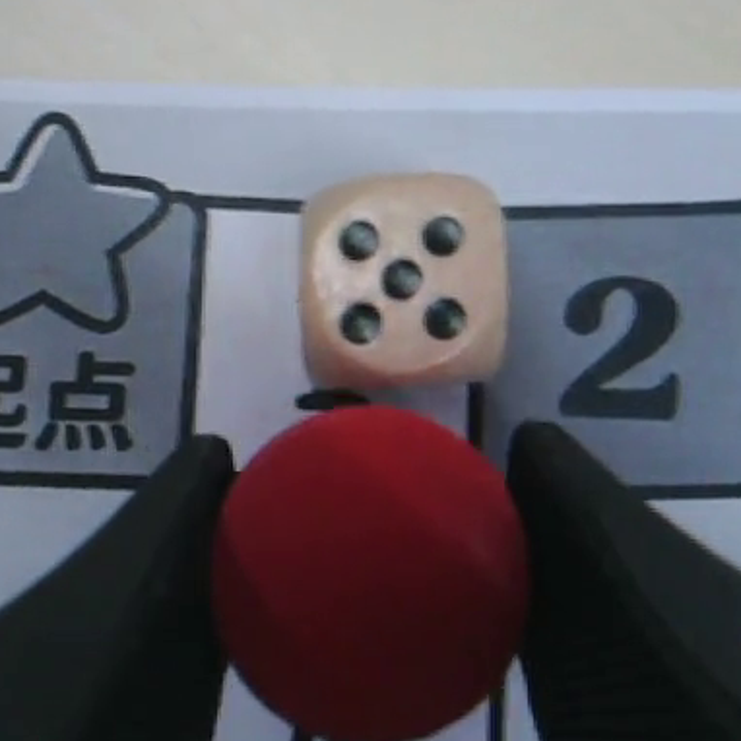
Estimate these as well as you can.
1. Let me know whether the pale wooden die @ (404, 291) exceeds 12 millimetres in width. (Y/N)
Y
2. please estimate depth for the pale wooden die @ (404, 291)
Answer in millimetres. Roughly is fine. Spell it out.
one hundred thirty-one millimetres
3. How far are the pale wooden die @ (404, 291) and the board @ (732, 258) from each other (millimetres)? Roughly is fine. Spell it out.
sixty-one millimetres
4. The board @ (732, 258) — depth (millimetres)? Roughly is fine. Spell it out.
one hundred fifty-seven millimetres
